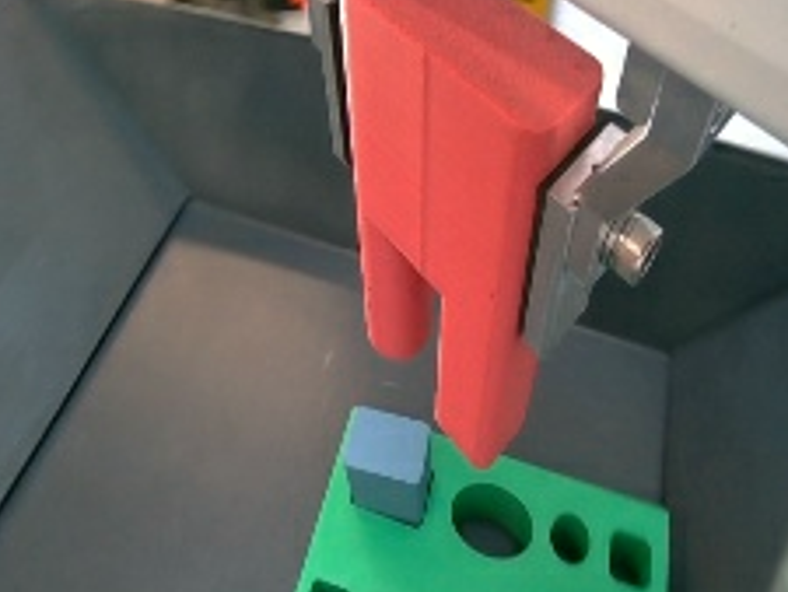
> Jaw opening for the light blue block located at column 386, row 457?
~2.1 inches
> Taking depth into account, what's the distance between the green board located at column 590, row 562 and the red-orange plastic two-legged block located at column 464, row 103?
~12.1 inches
> Give me the depth of the light blue block located at column 386, row 457.
~13.3 inches
> Find the depth of the green board located at column 590, row 562.
~14.0 inches
